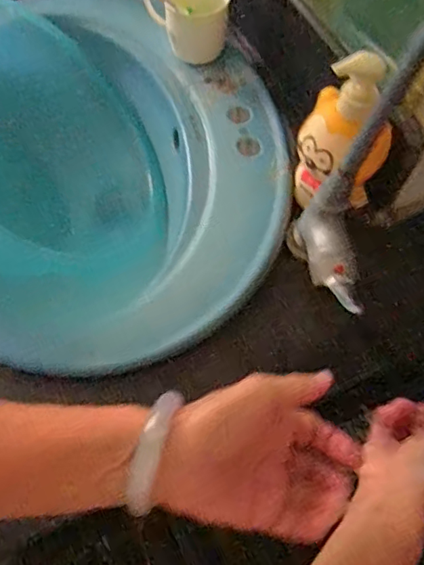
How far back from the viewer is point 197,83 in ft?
2.026

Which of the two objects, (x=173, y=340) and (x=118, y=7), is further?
(x=118, y=7)

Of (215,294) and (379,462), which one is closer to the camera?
(379,462)

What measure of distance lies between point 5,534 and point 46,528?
0.107ft

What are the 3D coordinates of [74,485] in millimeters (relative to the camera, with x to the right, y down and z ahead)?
(-76, 111, 288)

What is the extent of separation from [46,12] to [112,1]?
0.085 m

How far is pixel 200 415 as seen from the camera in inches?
11.45

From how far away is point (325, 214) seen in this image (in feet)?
1.547

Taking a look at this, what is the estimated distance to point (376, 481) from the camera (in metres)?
0.399

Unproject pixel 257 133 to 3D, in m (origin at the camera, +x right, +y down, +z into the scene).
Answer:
(0.052, -0.172, 0.591)

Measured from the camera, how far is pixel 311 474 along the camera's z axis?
339 mm

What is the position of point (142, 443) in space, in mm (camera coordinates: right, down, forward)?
(-37, 86, 283)

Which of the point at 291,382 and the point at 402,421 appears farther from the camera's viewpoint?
the point at 402,421

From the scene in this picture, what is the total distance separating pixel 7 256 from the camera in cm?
63.5

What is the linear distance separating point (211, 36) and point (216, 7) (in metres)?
0.037

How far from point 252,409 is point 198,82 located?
455 millimetres

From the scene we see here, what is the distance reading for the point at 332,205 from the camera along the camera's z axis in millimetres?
461

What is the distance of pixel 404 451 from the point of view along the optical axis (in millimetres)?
412

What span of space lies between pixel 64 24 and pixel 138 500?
0.591 m

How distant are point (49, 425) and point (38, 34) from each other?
0.543 meters

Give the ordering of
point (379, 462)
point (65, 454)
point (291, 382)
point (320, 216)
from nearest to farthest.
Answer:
point (65, 454), point (291, 382), point (379, 462), point (320, 216)

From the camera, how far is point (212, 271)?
505 millimetres

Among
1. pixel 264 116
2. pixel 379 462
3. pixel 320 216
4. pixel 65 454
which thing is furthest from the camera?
pixel 264 116
